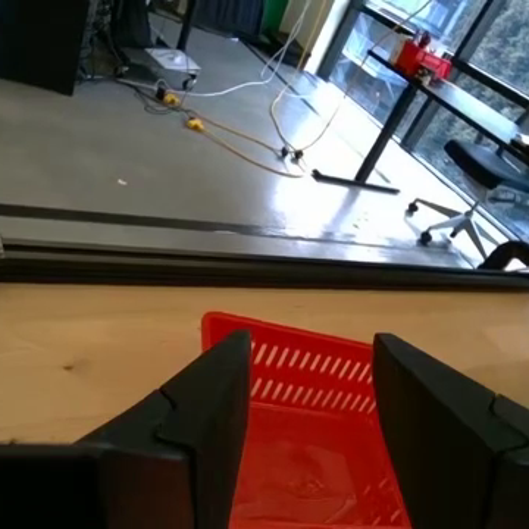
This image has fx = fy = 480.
Projected onto the approach axis, the distance from the fingertips to the red basket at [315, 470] comes to 5 inches.
In the end effector frame, the vertical misalignment between the approach axis and the red basket is 6 inches down.
In this image, the red basket sits on the gripper's right.
